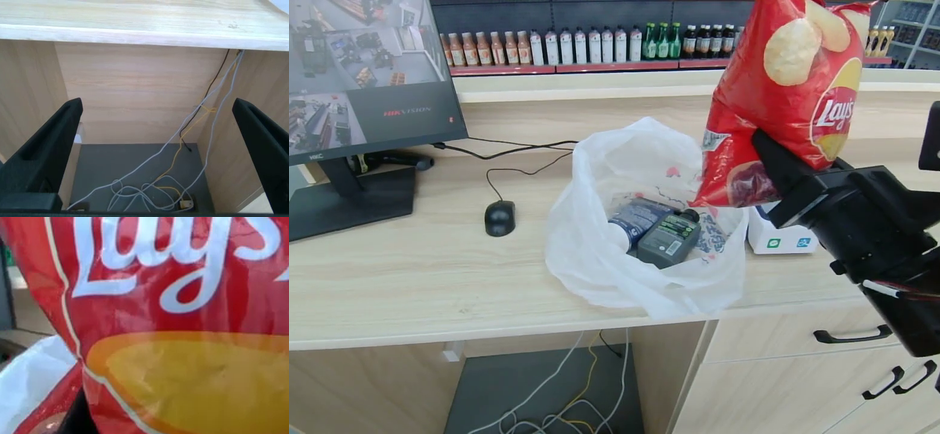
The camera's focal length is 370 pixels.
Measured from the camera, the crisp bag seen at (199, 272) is 5.7cm away.
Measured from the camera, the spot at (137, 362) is 6.1cm away.
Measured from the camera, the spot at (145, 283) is 5.8cm away.
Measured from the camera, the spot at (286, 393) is 6.4cm away.
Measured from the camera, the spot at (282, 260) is 5.7cm away.
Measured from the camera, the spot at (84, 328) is 6.4cm away.
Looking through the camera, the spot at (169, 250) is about 5.6cm away.
